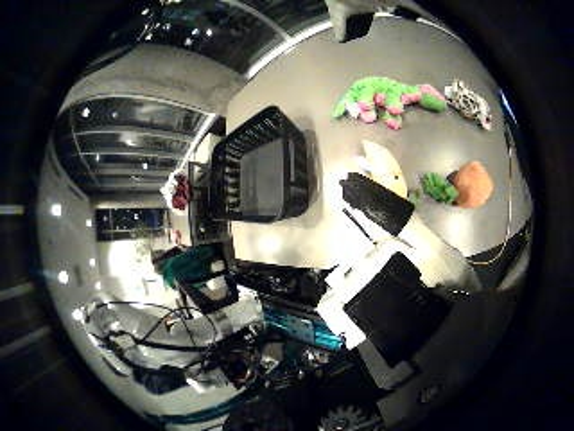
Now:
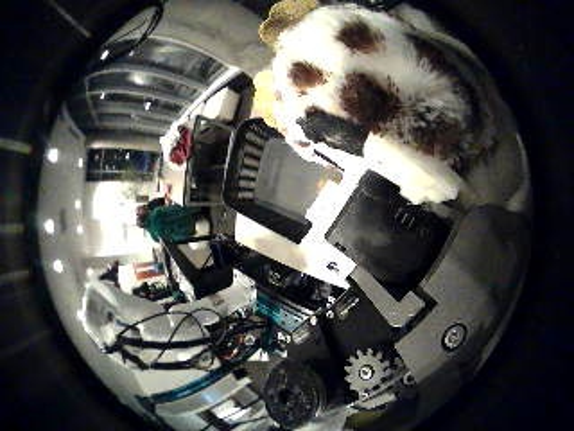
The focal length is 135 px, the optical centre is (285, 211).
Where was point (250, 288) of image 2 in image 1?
[254, 300]
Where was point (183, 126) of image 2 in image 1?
[180, 174]
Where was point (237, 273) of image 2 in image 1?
[241, 289]
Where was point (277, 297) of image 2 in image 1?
[280, 302]
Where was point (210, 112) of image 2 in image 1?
[201, 158]
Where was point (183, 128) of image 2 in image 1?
[180, 176]
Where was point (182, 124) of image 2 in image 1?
[178, 173]
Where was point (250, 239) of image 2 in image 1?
[247, 252]
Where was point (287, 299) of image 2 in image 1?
[290, 300]
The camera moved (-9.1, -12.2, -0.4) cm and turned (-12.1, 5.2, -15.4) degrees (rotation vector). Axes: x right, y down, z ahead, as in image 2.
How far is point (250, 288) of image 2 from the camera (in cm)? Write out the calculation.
Same point in image 1: (254, 300)
Lens distortion: too large to triangulate
Depth by eye ≈ 49.5 cm
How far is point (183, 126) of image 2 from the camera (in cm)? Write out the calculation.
Same point in image 1: (180, 174)
Lens distortion: too large to triangulate
Depth by eye ≈ 112.7 cm
